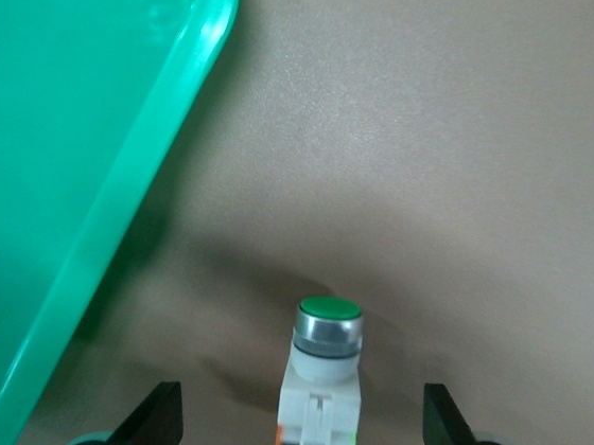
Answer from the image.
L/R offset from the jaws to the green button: 1.0 cm right
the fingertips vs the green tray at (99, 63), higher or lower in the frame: lower
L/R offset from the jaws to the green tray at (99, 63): 8.1 cm left
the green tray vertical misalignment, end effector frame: 13.1 cm up
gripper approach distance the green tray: 0.8 cm
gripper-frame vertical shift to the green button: 3.6 cm up
